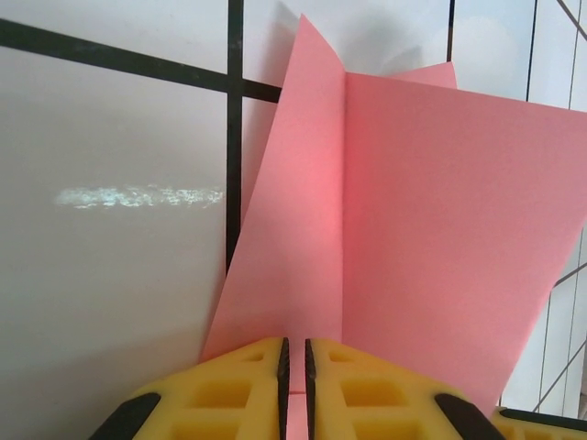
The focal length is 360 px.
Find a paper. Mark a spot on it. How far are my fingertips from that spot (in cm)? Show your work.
Where the fingertips would meet: pixel (297, 354), depth ≈ 9.4 cm
Paper: pixel (416, 213), depth ≈ 9.1 cm
Ahead = object depth - fingertip depth = 9.1 - 9.4 = -0.3 cm
Right of the fingertips ≈ 3.0 cm
Down from the fingertips ≈ -3.6 cm
Total distance = √(ahead² + right² + down²) = √((-0.3)² + 3.0² + (-3.6)²) = 4.7 cm
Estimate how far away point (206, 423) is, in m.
0.06
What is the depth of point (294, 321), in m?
0.10
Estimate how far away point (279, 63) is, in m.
0.09
